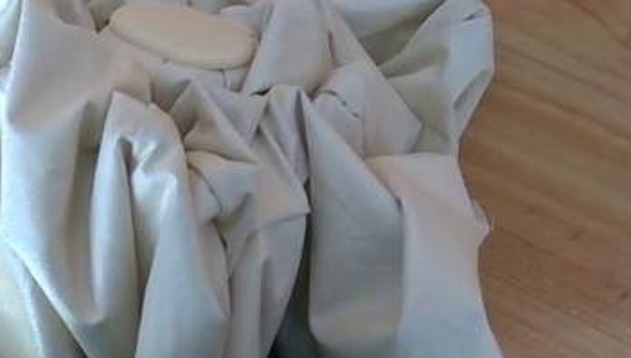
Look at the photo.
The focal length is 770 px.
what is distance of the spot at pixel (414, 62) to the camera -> Somewhere near 13.9 cm.
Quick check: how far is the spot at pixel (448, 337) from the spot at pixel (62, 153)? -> About 5.5 cm.
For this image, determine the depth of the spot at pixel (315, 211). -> Roughly 10.8 cm from the viewpoint.
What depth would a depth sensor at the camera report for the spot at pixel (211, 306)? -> Somewhere near 8.9 cm.
